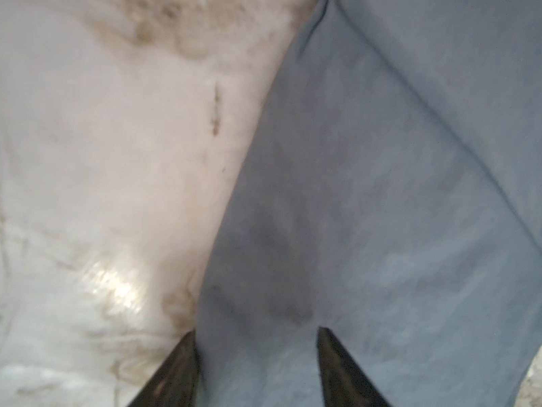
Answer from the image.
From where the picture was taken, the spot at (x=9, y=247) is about 3 inches away.
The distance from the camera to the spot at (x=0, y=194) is 3 inches.
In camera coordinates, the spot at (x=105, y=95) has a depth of 3 inches.
